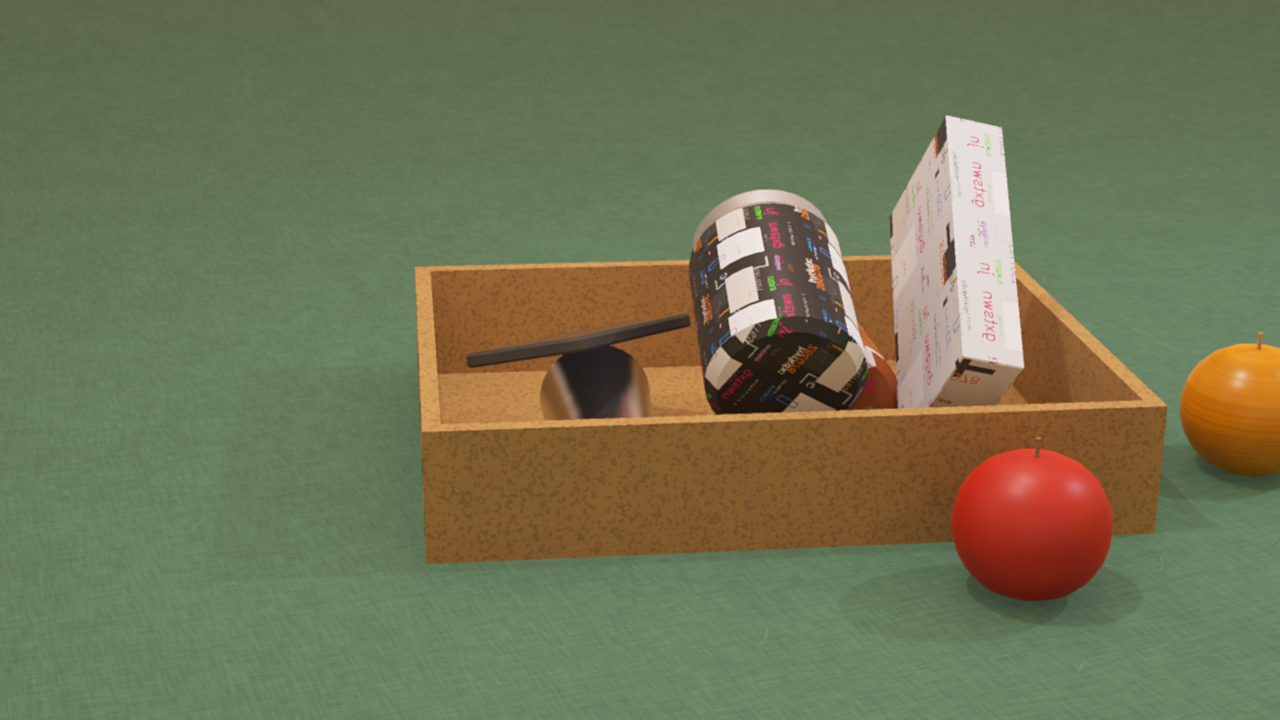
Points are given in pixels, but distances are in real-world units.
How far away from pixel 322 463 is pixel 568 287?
0.223m

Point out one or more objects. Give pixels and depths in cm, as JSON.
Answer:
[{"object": "jar", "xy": [774, 309], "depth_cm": 104.5}]

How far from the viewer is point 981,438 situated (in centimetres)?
105.4

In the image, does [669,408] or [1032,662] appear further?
[669,408]

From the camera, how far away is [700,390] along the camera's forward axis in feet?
4.221

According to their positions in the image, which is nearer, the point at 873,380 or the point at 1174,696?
the point at 1174,696

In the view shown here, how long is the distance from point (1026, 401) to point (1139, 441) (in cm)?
20.9

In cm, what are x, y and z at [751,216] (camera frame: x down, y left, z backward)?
(-8.1, -6.3, -110.9)

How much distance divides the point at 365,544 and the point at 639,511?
15.0cm

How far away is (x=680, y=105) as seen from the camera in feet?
7.062

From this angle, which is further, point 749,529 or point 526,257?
point 526,257

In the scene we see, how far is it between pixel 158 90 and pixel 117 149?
0.290m

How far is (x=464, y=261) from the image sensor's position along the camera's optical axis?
1.574 m

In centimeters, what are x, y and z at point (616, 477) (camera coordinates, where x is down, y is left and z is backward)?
(6.2, 1.2, -103.6)

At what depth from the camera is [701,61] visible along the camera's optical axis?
7.870 feet

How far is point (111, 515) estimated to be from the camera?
1.095 m

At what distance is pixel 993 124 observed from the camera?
6.810 ft

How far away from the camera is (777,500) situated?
3.449ft
